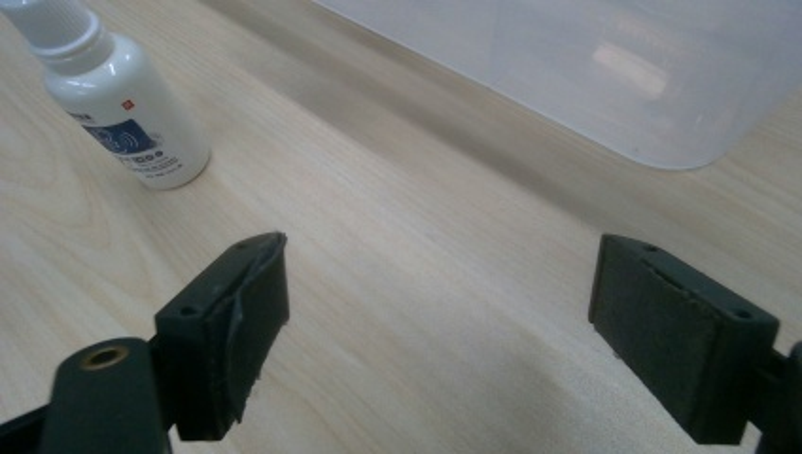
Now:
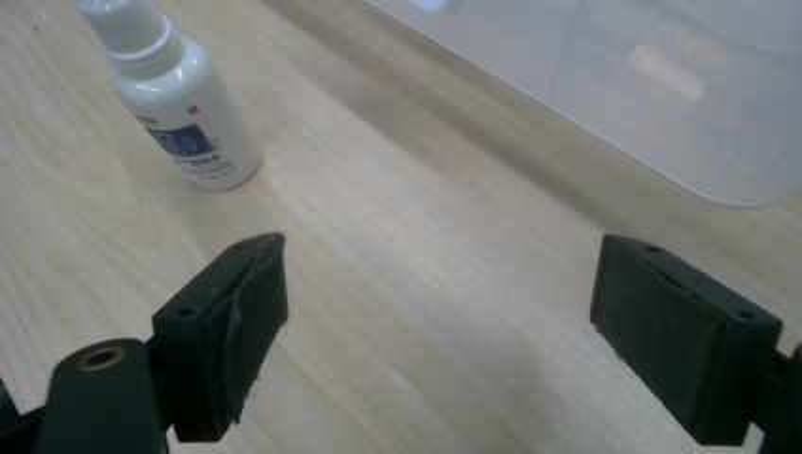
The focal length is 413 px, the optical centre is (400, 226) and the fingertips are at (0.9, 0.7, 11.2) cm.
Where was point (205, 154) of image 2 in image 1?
[147, 150]
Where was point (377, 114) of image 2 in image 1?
[324, 106]
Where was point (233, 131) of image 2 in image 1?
[175, 126]
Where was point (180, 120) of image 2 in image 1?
[116, 115]
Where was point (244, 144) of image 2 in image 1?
[190, 140]
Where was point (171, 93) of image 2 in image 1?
[103, 88]
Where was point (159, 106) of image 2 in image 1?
[92, 102]
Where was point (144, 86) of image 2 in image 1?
[75, 81]
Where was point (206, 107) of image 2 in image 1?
[141, 102]
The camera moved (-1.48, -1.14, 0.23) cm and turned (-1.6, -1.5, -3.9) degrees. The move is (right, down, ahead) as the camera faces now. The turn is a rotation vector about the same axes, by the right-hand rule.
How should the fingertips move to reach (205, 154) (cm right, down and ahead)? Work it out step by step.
Same point in image 1: (147, 150)
Lens distortion: small
With the camera's turn undone = (147, 150) rotated by (1.6, 1.5, 3.9) degrees = (166, 123)
Parallax in x = 166 − 205 = -39 px
Pixels from centre = 166 − 400 = -234 px
Depth = (focal length × move right − pixels from centre × move ahead) / parallax = (413 × (-1.48) − (-234) × 0.23) / (-39) = (-611.24 − (-53.82)) / (-39) = -557.42 / (-39) = 14.3 cm
Right of the camera = (x − centre x) × depth / focal length = (205 − 400) × 14.3 / 413 = -6.8 cm
Down from the camera = (y − centre y) × depth / focal length = (154 − 226) × 14.3 / 413 = -2.5 cm
Offset = (right, down, depth) − fingertips = (-6.8, -2.5, 14.3) − (0.9, 0.7, 11.2) = (-7.7, -3.2, 3.1) cm
Between the fingers? no
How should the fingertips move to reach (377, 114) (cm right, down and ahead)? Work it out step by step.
Same point in image 1: (324, 106)
Lens distortion: small
With the camera's turn undone = (324, 106) rotated by (1.6, 1.5, 3.9) degrees = (343, 89)
Parallax in x = 343 − 377 = -34 px
Pixels from centre = 343 − 400 = -57 px
Depth = (focal length × move right − pixels from centre × move ahead) / parallax = (413 × (-1.48) − (-57) × 0.23) / (-34) = (-611.24 − (-13.11)) / (-34) = -598.13 / (-34) = 17.6 cm
Right of the camera = (x − centre x) × depth / focal length = (377 − 400) × 17.6 / 413 = -1.0 cm
Down from the camera = (y − centre y) × depth / focal length = (114 − 226) × 17.6 / 413 = -4.8 cm
Offset = (right, down, depth) − fingertips = (-1.0, -4.8, 17.6) − (0.9, 0.7, 11.2) = (-1.9, -5.5, 6.4) cm
Between the fingers? no
